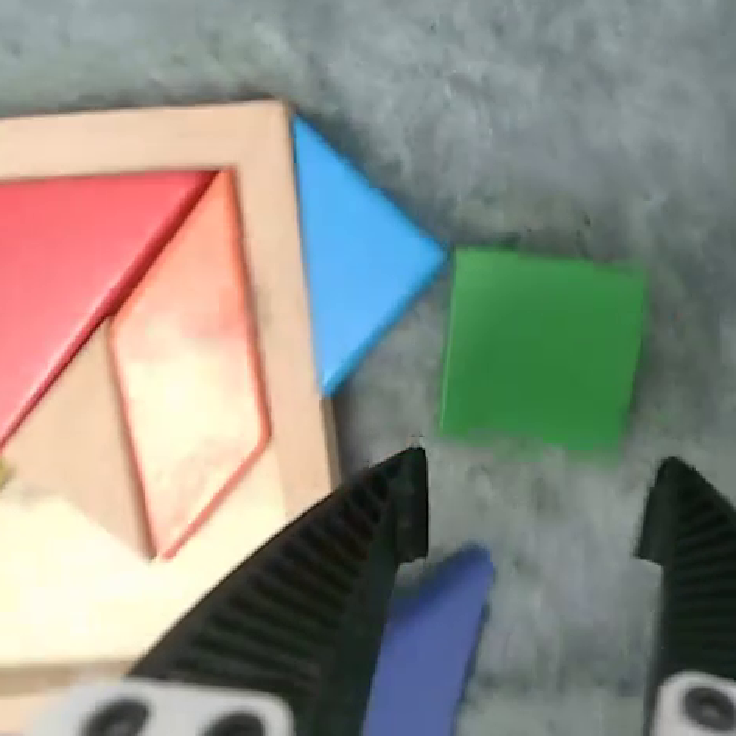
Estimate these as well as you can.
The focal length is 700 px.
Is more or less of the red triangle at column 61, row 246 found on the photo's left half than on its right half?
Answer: More
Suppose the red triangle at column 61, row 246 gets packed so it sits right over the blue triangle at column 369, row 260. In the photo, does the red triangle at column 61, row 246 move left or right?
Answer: Right
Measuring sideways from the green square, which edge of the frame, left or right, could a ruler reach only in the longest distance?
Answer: Left
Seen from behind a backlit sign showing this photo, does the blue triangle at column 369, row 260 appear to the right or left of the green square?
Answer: Right
